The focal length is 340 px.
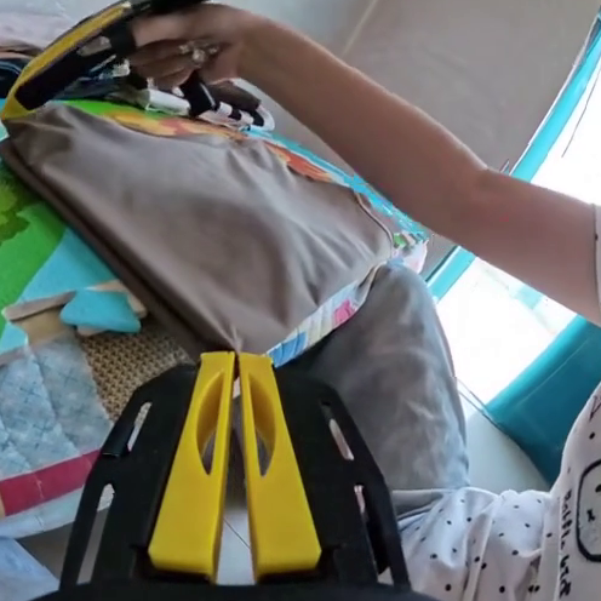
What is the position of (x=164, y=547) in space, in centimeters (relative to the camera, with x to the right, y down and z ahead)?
(-2.6, 4.8, 5.2)

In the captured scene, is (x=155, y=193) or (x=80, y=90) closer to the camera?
(x=155, y=193)

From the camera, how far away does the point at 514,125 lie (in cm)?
151.5

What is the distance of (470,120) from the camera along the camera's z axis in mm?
1606

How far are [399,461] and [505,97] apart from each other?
6.300 ft

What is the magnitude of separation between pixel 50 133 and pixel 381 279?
497 mm

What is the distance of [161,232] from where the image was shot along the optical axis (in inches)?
10.52

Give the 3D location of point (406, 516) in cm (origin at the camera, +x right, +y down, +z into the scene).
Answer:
(15.3, 28.1, 39.2)

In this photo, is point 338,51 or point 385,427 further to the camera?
point 338,51

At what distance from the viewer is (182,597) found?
0.130 ft

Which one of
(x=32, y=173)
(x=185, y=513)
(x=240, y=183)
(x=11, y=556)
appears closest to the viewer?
(x=185, y=513)

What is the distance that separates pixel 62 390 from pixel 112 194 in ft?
0.584

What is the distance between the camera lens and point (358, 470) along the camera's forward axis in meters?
0.076

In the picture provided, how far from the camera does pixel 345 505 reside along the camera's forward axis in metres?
0.066

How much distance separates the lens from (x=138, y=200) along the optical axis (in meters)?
0.280

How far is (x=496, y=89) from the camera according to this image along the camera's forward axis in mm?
1491

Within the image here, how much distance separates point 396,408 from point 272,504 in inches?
17.21

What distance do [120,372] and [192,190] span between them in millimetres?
214

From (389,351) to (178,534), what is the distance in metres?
0.466

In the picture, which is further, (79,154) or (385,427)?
(385,427)

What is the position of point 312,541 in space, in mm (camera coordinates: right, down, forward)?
(4, 48, 58)

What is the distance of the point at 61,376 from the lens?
166mm

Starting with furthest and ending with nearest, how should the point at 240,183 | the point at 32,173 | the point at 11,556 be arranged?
the point at 240,183, the point at 32,173, the point at 11,556
